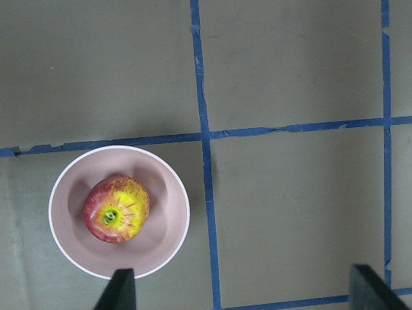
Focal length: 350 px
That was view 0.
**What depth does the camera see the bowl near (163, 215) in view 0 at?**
Approximately 44.9cm.

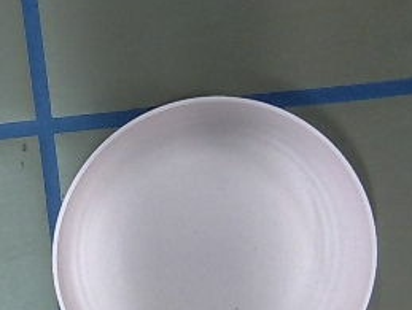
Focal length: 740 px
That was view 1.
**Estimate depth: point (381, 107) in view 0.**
Roughly 44.1cm.

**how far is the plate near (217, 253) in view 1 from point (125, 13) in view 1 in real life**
I'd say 16.4cm.

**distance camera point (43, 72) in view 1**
It's 46.0cm away.

